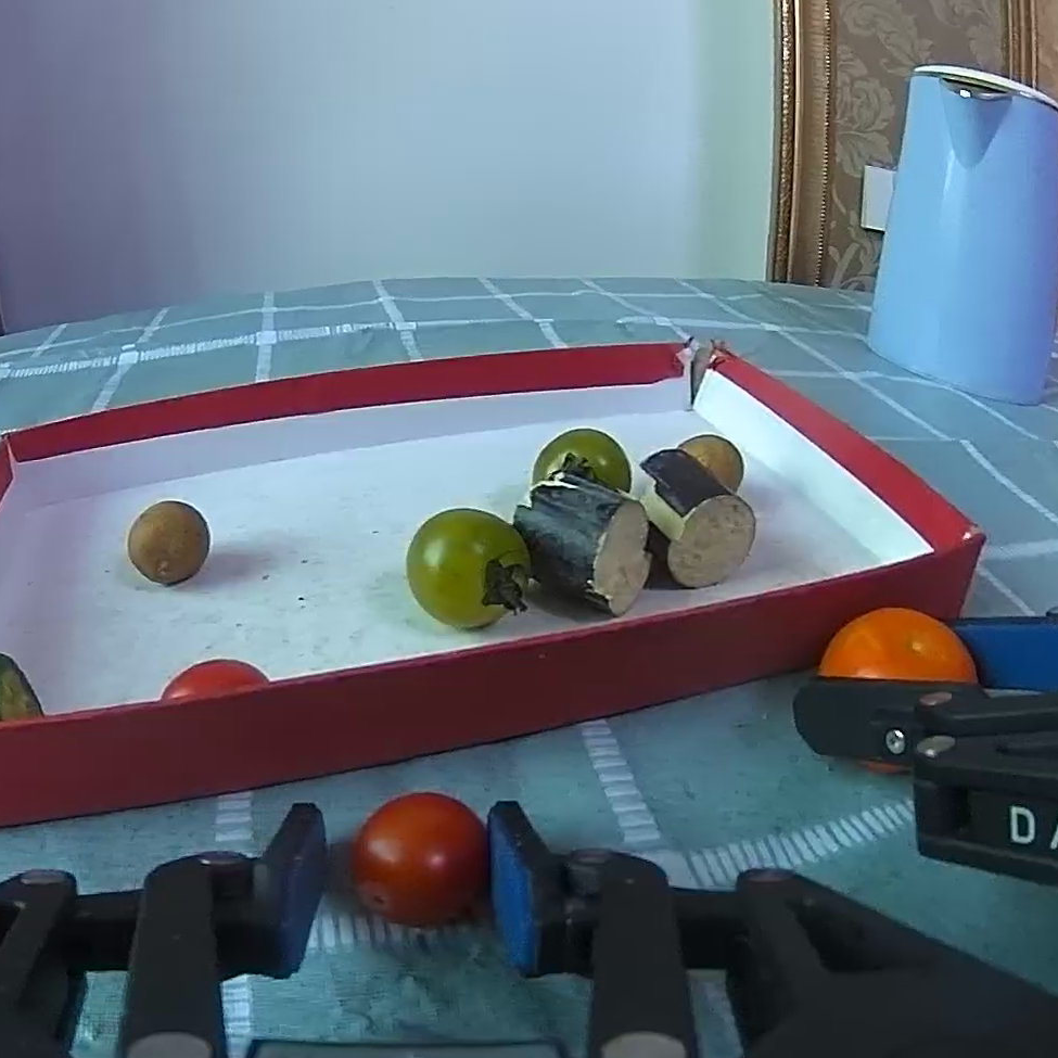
After rotating the picture a whole turn, is the brown fruit at (168,538) on the right or left of the red cherry tomato at (421,857)?
[A] left
[B] right
[A] left

Suppose someone pokes the brown fruit at (168,538) so it slides left in the picture; does it go toward the centre or away from the centre of the frame?
[A] away from the centre
[B] toward the centre
[A] away from the centre

